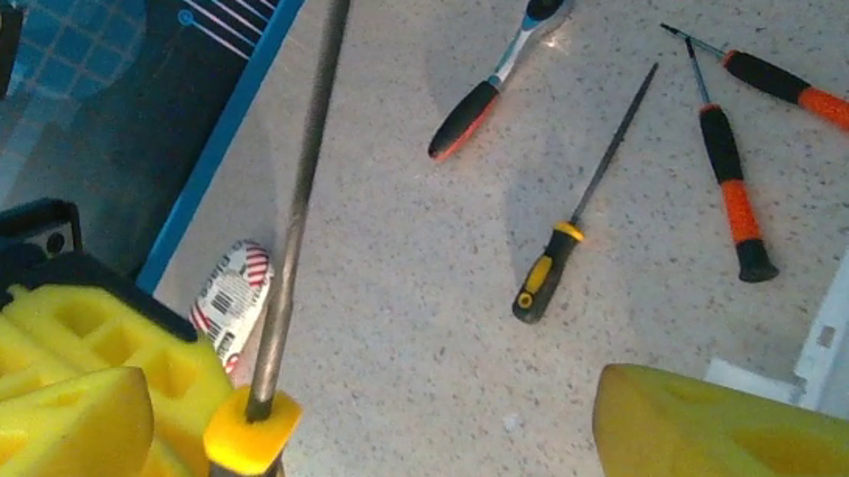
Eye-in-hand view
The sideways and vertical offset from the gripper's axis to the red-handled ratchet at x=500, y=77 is 96 millimetres right and 60 millimetres down.
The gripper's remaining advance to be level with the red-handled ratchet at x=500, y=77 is 354 millimetres.
